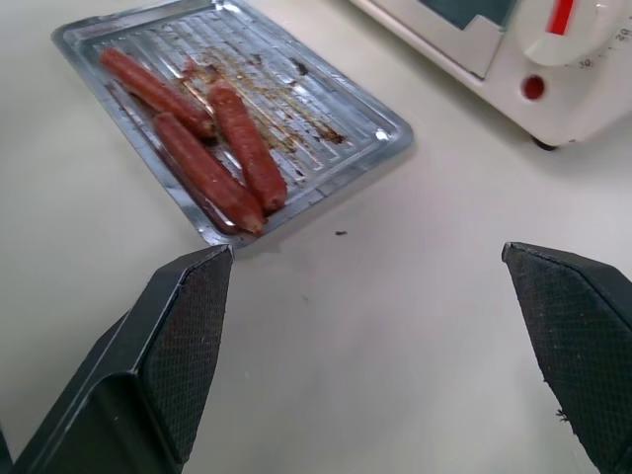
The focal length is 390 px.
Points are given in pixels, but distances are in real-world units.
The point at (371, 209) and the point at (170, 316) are 6.4 in apart.
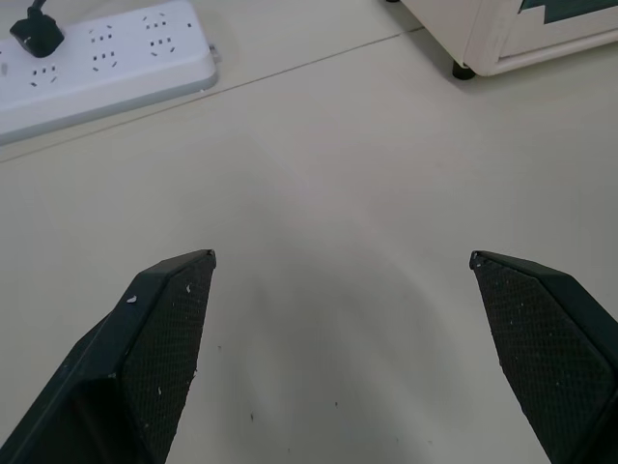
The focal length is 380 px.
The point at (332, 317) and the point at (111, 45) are 10.1 in apart.
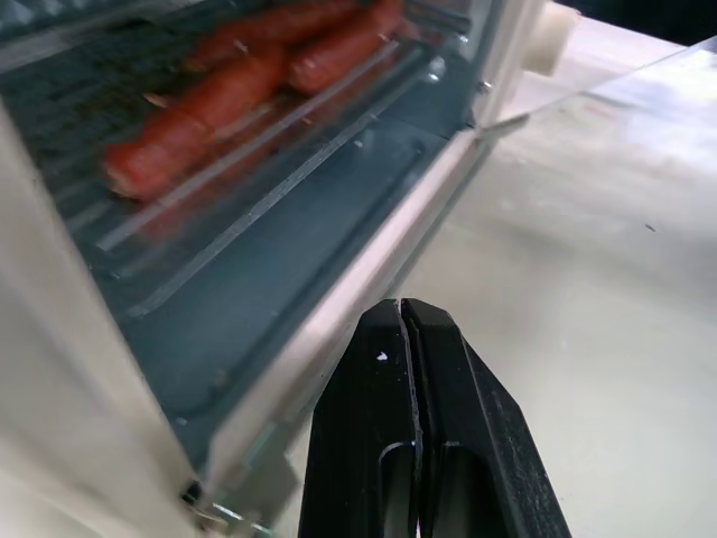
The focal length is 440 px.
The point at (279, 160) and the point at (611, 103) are 13.4 in apart.
